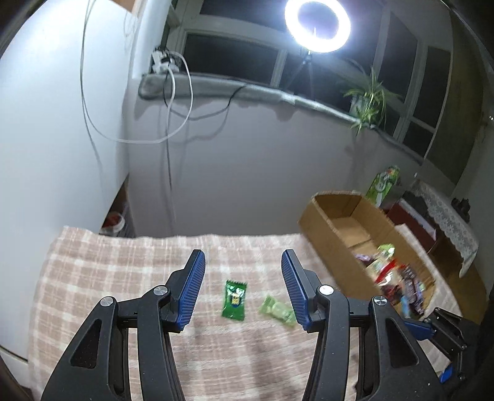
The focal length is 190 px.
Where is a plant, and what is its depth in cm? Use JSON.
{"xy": [369, 98], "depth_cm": 52.6}
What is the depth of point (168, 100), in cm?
44.2
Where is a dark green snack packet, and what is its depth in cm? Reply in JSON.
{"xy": [234, 298], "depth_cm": 19.2}
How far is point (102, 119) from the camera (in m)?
0.302
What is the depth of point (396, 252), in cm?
27.0
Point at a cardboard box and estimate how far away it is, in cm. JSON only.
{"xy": [334, 243], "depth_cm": 23.5}
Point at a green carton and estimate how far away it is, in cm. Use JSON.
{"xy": [384, 184], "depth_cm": 75.1}
